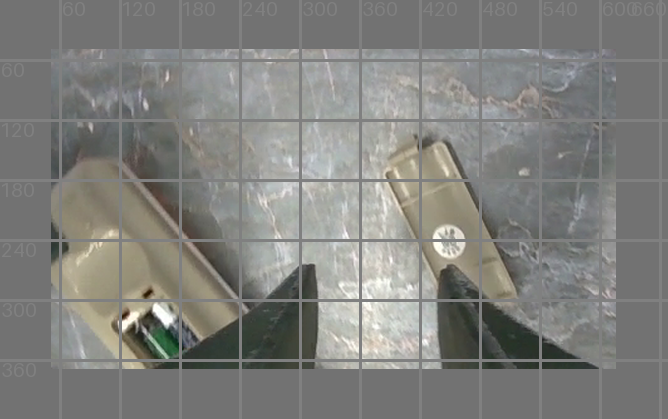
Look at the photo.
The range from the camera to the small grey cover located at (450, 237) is 17.6 cm.
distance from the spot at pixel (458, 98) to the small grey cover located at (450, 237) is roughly 4.5 cm
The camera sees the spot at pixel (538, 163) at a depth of 16.1 cm.
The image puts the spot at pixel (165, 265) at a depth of 21.2 cm.
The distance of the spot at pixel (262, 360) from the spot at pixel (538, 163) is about 11.3 cm.
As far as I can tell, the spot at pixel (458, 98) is 16.8 cm from the camera.
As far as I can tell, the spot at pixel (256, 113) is 20.0 cm from the camera.
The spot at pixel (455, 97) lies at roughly 16.8 cm from the camera.
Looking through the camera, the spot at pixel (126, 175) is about 22.3 cm away.
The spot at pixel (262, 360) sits 8.4 cm from the camera.
